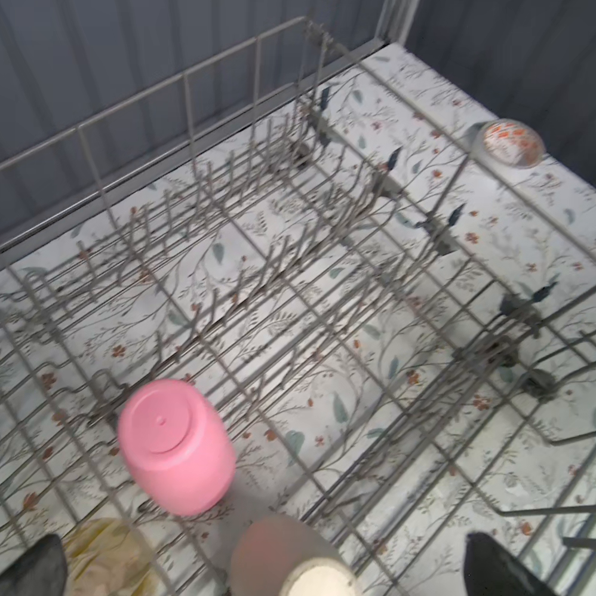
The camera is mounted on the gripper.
- Which way in the image would the beige cup at column 297, row 594 need to slide to cover the pink cup at column 177, row 450, right or left?
- left
- Which side of the beige cup at column 297, row 594, right or left from the camera's view, is farther from the pink cup at column 177, row 450 for a hand to reach in?
- right
